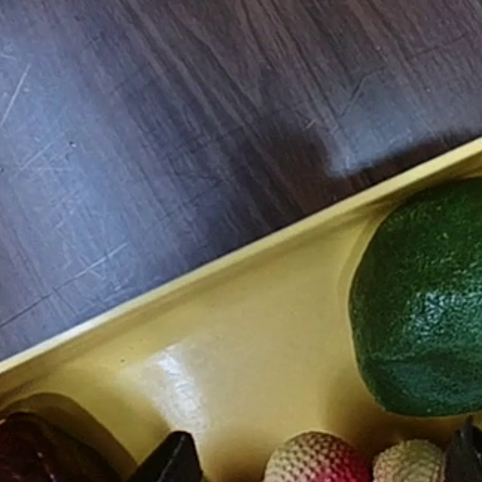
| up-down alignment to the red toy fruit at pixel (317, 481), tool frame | 5.2 centimeters down. |
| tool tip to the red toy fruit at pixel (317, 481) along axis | 2.8 centimeters. |
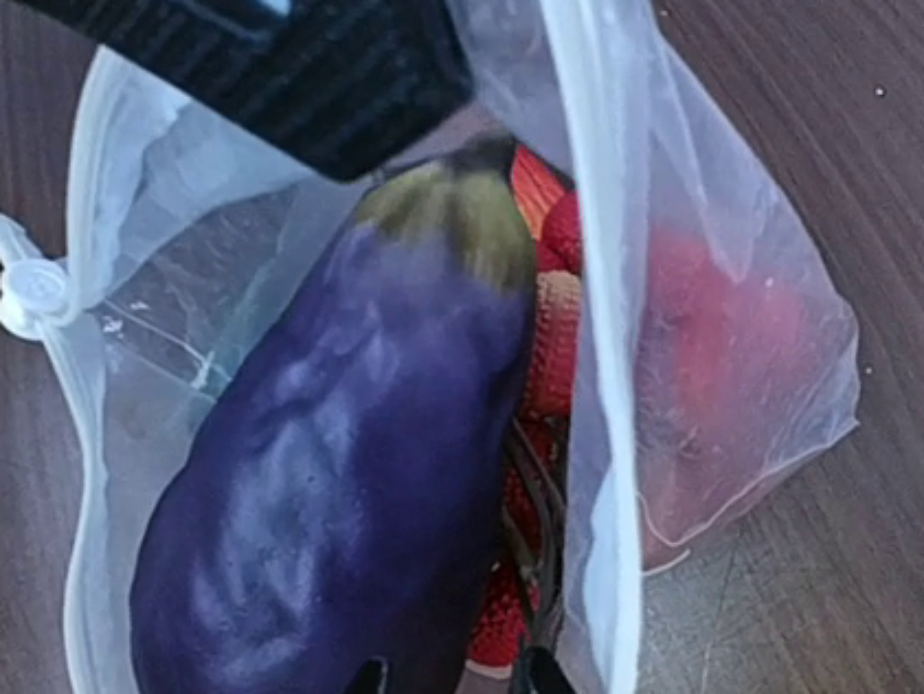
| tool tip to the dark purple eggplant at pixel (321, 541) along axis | 3.6 centimeters. |
